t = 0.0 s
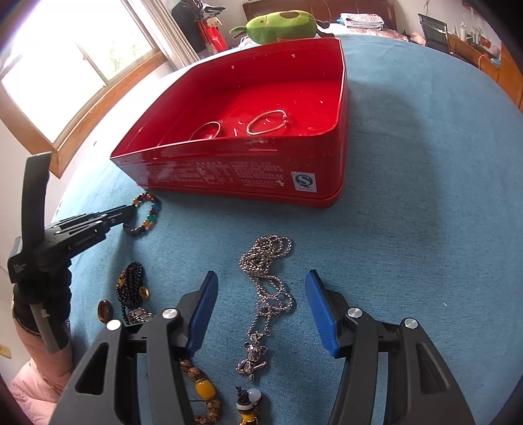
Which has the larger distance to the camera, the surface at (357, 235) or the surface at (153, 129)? the surface at (153, 129)
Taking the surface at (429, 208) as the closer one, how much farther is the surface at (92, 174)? about 25.8cm
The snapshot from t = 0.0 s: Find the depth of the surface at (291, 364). about 10.6cm
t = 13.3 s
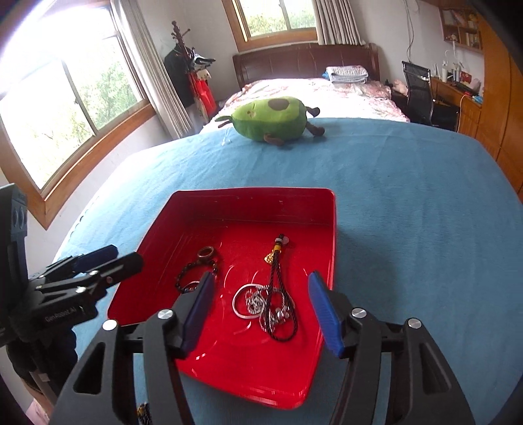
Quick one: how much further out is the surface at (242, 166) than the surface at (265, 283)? about 17.9cm
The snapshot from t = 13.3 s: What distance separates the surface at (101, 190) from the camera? about 63.6cm
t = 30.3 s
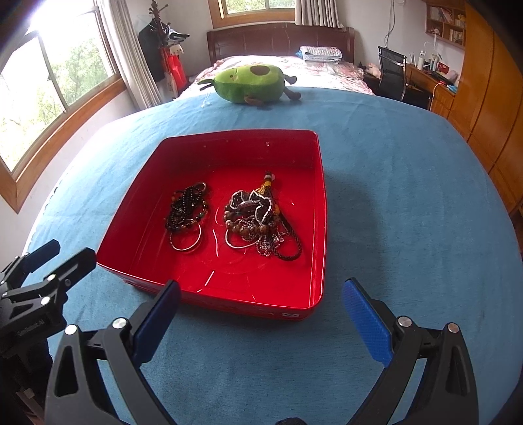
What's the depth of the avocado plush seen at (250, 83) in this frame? about 39.6cm
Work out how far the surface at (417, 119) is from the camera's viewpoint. about 38.9cm
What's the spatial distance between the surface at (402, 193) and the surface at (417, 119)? about 35.7cm
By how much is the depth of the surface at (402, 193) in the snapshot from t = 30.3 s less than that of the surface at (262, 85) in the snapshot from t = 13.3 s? 164.0cm
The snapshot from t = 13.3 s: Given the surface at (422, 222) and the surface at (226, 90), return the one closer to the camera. the surface at (422, 222)
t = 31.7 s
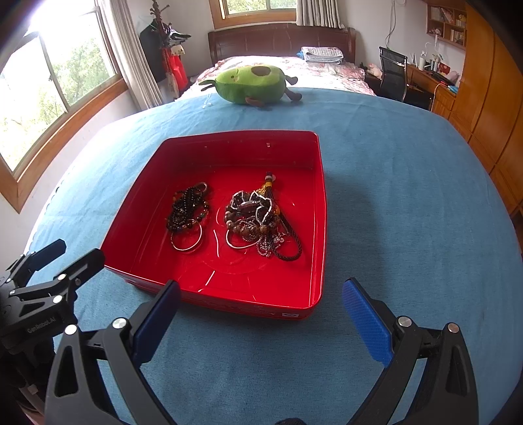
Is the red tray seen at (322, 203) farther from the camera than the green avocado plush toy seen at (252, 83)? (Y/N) N
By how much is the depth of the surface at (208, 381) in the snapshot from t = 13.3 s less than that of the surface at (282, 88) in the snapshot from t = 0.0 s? 12.0cm
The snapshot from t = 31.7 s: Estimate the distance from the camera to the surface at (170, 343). about 18.5cm
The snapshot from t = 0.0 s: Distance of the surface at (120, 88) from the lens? about 104.8cm
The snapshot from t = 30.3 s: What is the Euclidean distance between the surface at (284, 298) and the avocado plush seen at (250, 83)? about 45.9cm
